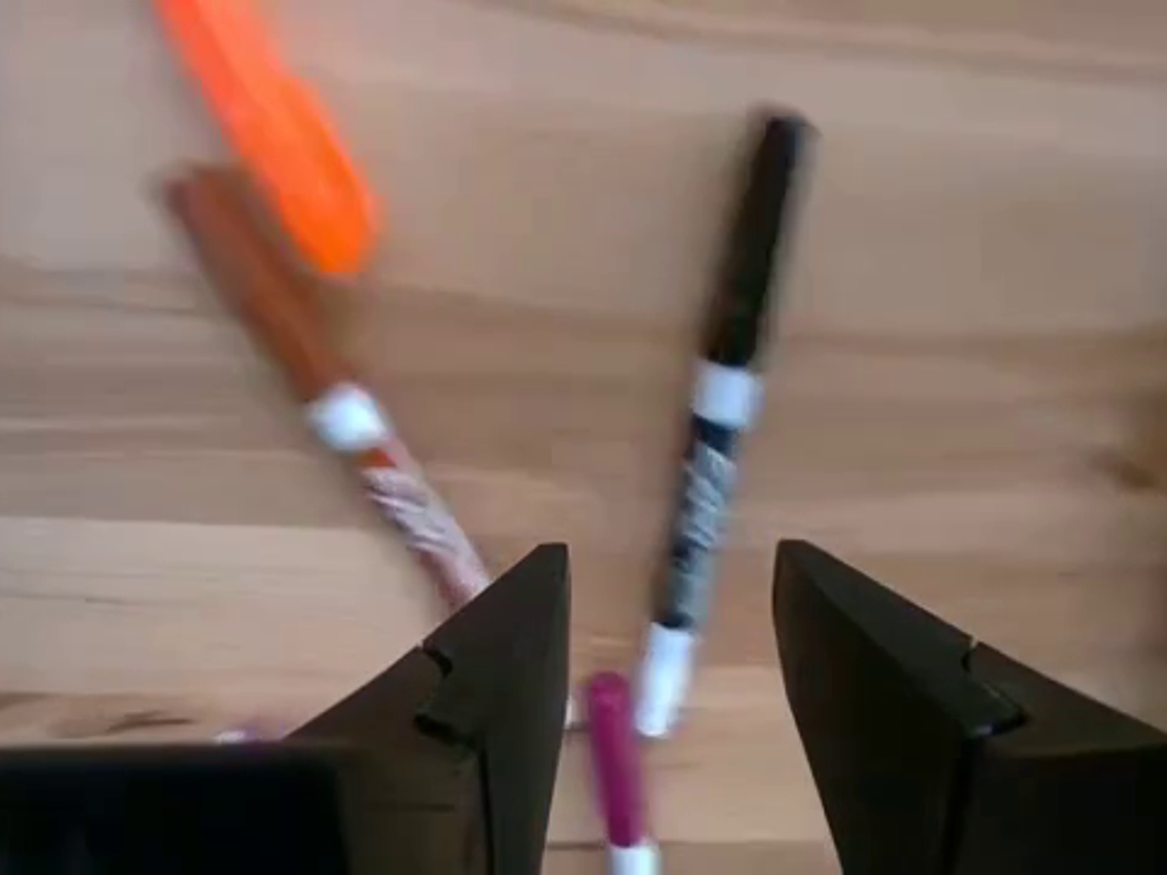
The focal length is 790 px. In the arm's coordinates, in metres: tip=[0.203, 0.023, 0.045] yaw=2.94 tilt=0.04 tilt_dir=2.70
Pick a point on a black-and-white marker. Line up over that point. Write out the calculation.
Black-and-white marker: pixel (713, 426)
Spot straight below the gripper: (646, 419)
Error right in the picture: about 0.014 m
Error up in the picture: about 0.001 m
Picture right, in the arm's axes = (cos(yaw), sin(yaw)) = (cos(2.94), sin(2.94)) = (-0.980, 0.200)
Picture up, in the arm's axes = (-sin(yaw), cos(yaw)) = (-0.200, -0.980)
Move = error right * picture right + error up * picture up = 0.014 * (-0.980, 0.200) + 0.001 * (-0.200, -0.980) = (-0.014, 0.002) m
New position = tip + move = (0.203, 0.023) + (-0.014, 0.002) = (0.189, 0.025) m
Length of the move = sqrt((-0.014)^2 + 0.002^2) = 0.014 m
Already lined up (within 0.02 m)? 0.014 < 0.02, so yes
